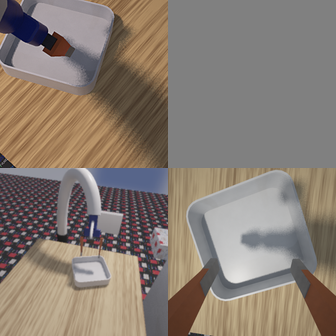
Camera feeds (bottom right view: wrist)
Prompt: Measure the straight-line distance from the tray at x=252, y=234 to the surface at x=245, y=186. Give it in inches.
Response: 4

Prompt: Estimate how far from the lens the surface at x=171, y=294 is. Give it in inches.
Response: 10

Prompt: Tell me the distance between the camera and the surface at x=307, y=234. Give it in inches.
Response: 7

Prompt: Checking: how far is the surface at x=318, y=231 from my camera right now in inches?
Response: 8

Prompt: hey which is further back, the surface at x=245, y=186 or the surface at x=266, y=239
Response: surface at x=266, y=239

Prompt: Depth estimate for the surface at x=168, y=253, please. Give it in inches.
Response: 9

